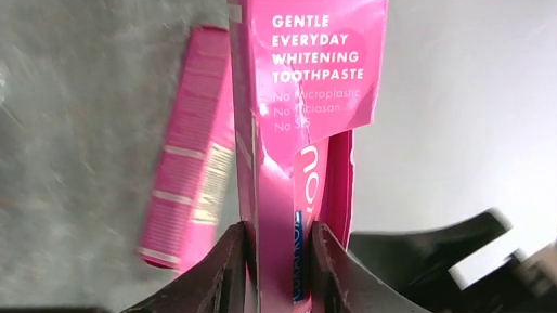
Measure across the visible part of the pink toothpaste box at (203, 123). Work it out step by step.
Actual size ≈ 15.7 cm
Endpoints: (171, 268), (225, 30)
Size in pixels = sqrt((225 - 171)^2 + (268 - 30)^2) = 244 px
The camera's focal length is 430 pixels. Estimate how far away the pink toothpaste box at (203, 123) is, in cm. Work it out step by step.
Distance = focal length * actual size / size in pixels = 430 * 15.7 / 244 = 27.7 cm
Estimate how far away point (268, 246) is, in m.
0.121
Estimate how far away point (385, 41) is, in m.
0.703
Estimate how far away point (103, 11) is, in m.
0.213
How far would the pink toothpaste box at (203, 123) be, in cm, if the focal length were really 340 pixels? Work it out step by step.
Distance = focal length * actual size / size in pixels = 340 * 15.7 / 244 = 21.9 cm
